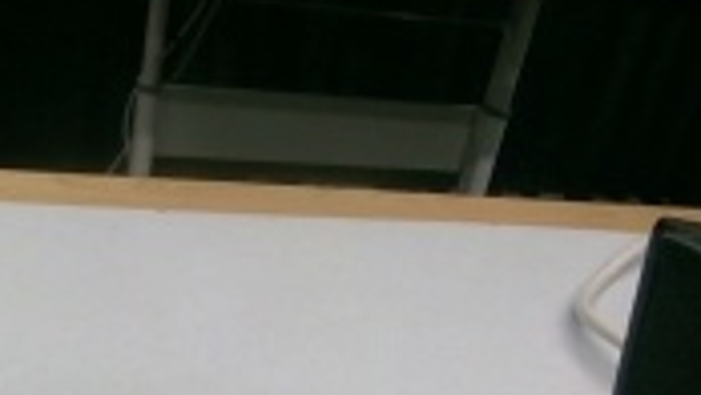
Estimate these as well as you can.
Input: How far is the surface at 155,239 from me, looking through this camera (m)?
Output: Approximately 0.450 m.
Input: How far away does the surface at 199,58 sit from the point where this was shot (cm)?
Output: Approximately 227.0 cm.
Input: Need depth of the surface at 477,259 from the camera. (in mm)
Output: Approximately 516 mm.
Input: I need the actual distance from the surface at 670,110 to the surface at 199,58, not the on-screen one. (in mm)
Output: Approximately 1394 mm.
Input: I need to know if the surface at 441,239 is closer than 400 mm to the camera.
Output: No.
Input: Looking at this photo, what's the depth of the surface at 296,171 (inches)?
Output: Approximately 85.3 in.
